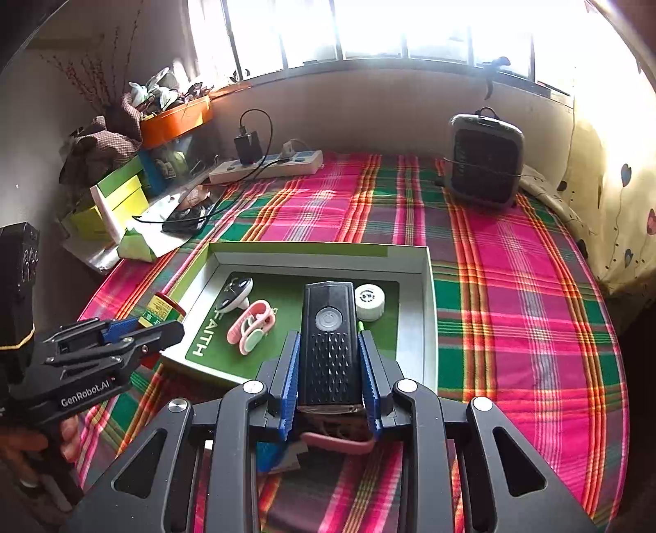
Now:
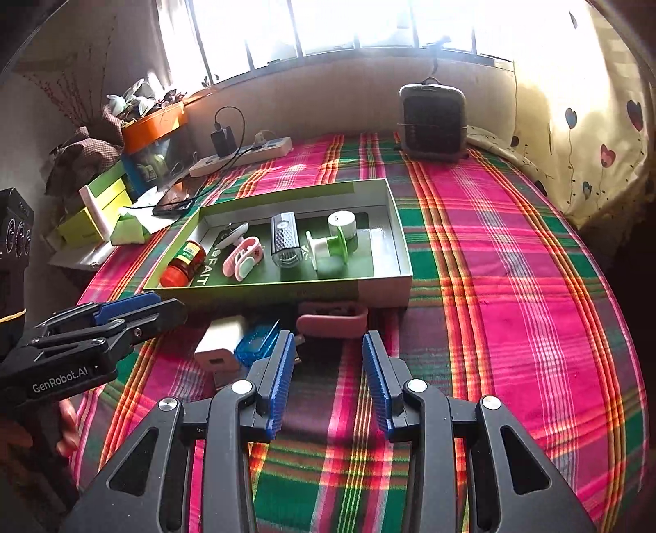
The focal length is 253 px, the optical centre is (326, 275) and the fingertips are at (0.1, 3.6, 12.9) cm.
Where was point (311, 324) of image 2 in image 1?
[316, 440]
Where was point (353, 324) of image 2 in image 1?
[359, 447]
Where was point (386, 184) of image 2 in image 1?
[425, 251]
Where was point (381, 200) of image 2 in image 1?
[417, 268]
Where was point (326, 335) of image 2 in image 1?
[330, 449]
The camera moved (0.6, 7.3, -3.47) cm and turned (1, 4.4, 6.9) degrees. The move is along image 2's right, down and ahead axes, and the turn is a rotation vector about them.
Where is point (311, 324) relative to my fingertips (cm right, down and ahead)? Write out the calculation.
Match in image 1: (316, 440)
Lens distortion: too large to triangulate
Depth ≈ 16.5 cm
Right of the camera = (x - centre x) · depth / focal length = (311 - 326) · 16.5 / 253 = -1.0 cm
Down from the camera = (y - centre y) · depth / focal length = (324 - 275) · 16.5 / 253 = 3.2 cm
From the fingertips = (right, down, depth) - fingertips = (-1.0, 3.2, 16.5) - (0.1, 3.6, 12.9) = (-1.1, -0.4, 3.6) cm
Between the fingers? no
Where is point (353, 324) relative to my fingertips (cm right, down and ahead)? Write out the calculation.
Match in image 1: (359, 447)
Lens distortion: too large to triangulate
Depth ≈ 16.1 cm
Right of the camera = (x - centre x) · depth / focal length = (353 - 326) · 16.1 / 253 = 1.7 cm
Down from the camera = (y - centre y) · depth / focal length = (324 - 275) · 16.1 / 253 = 3.1 cm
From the fingertips = (right, down, depth) - fingertips = (1.7, 3.1, 16.1) - (0.1, 3.6, 12.9) = (1.6, -0.5, 3.2) cm
Between the fingers? no
